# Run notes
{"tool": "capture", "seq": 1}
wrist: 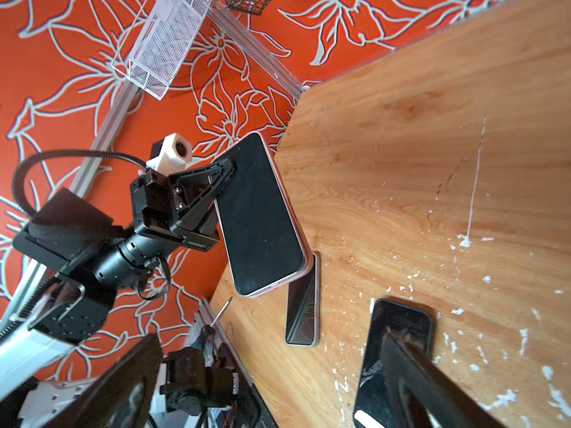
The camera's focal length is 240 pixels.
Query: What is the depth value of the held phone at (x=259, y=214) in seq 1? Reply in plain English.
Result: It's 0.224m away.
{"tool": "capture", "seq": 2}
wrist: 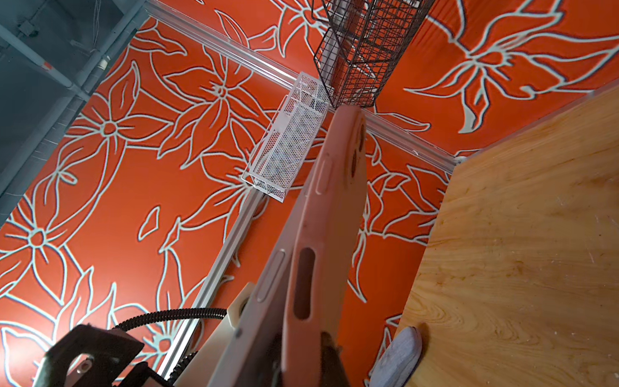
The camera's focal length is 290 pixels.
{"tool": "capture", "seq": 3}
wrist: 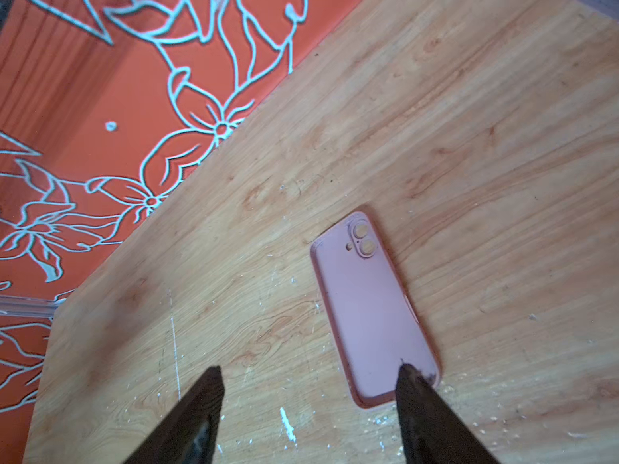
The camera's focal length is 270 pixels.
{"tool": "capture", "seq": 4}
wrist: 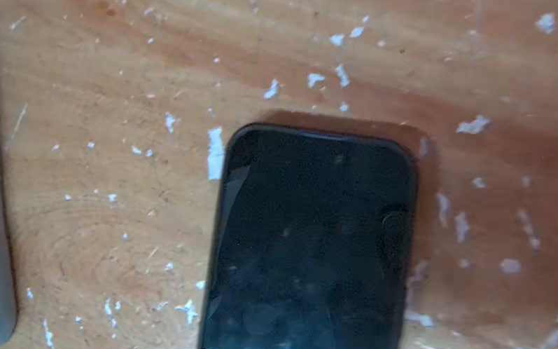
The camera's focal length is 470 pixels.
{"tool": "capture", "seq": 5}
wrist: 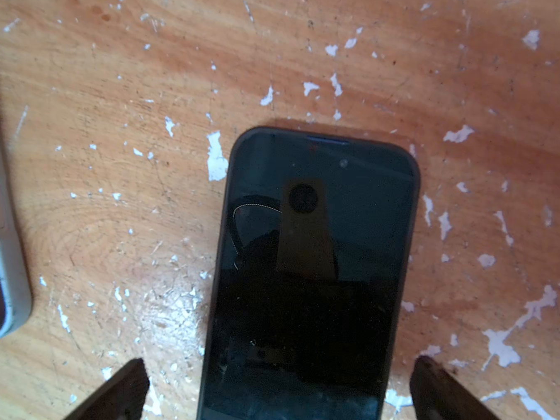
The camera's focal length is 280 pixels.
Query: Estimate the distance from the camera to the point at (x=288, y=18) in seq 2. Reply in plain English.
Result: It's 0.595m away.
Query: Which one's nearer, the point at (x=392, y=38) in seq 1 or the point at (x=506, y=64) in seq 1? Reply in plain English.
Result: It looks like the point at (x=506, y=64) in seq 1 is nearer.
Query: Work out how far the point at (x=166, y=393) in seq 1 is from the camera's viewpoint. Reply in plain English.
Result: The camera is 0.391m from the point at (x=166, y=393) in seq 1.
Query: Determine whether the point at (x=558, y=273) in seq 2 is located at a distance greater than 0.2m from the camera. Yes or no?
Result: Yes
